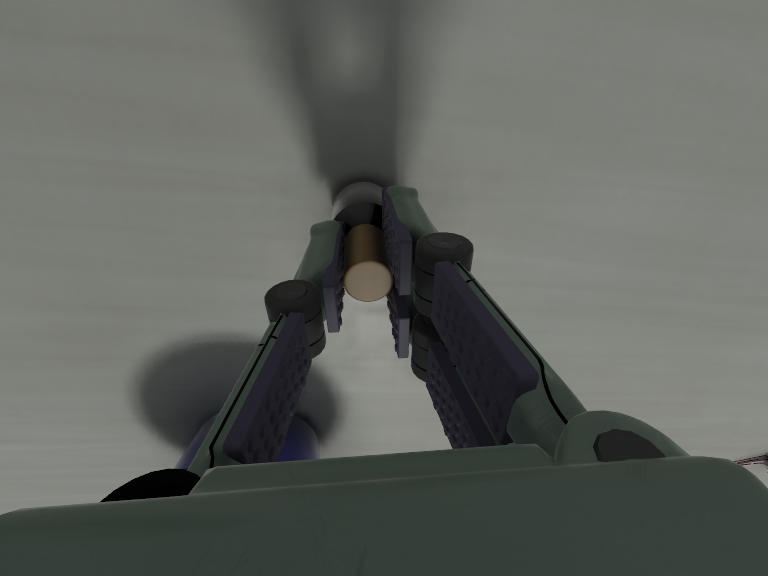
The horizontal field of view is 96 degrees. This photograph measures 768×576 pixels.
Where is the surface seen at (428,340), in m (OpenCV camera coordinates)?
(0.013, 0.015, 0.100)

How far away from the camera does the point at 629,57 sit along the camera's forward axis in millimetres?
144

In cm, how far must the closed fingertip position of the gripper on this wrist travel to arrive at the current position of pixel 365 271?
1.6

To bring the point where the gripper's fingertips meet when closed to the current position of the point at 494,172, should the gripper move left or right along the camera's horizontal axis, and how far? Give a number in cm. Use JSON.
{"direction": "right", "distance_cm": 6.0}

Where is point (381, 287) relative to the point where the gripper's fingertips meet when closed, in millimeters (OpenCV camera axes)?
(6, 10, -12)

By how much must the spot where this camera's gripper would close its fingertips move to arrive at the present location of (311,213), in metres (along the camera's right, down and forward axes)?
(-0.029, -0.026, 0.041)

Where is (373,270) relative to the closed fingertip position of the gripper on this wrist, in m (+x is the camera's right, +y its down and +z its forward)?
(0.003, 0.005, -0.015)

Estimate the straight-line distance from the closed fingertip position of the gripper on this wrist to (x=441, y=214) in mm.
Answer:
65

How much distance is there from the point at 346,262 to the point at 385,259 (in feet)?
0.04

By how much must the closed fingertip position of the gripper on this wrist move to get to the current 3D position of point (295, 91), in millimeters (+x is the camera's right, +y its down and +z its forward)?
(-29, -70, 12)

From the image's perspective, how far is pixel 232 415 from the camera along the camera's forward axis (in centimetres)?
6.3

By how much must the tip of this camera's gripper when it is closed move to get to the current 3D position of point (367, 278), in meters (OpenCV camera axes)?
(0.001, 0.007, -0.014)

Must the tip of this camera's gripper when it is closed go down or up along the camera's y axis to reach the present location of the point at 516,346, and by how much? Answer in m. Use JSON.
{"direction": "down", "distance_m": 0.020}

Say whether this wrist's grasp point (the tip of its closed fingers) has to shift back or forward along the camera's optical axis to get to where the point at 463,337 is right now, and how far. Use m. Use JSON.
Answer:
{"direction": "back", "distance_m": 0.058}

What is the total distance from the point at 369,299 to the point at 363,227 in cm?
3.1

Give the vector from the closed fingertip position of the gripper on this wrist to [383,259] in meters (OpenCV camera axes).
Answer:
(0.007, 0.001, -0.013)

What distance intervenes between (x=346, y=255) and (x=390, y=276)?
0.02 metres

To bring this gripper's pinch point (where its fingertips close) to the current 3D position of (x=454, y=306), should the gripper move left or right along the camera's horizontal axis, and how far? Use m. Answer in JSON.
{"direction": "right", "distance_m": 0.022}

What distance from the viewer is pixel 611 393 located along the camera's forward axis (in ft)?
0.88

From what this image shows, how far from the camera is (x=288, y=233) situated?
0.18 m
